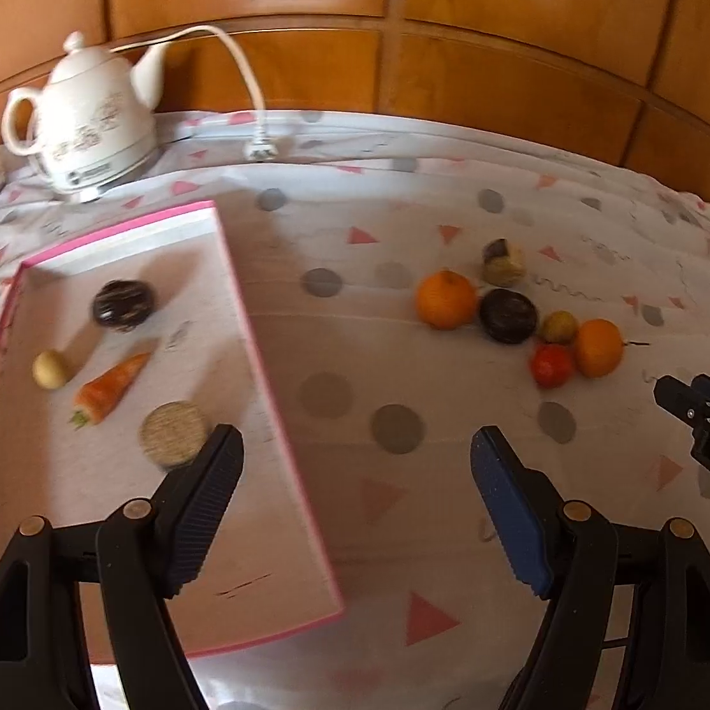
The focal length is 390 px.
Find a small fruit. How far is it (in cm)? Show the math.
Position in the image: (445, 297)
Edge pixels: (415, 299), (477, 299)
Span in pixels = 477 - 415 = 62 px
Real span ~ 4.0 cm
Depth = focal length * real span / span in pixels = 390 * 4.0 / 62 = 25.2 cm
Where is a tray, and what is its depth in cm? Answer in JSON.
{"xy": [264, 584], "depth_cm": 14.3}
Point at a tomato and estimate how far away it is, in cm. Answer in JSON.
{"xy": [551, 366], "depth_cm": 22.1}
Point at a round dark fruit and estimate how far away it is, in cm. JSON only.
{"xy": [509, 317], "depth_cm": 24.4}
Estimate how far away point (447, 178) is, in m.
0.37
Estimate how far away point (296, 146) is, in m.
0.43
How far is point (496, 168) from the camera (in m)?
0.37
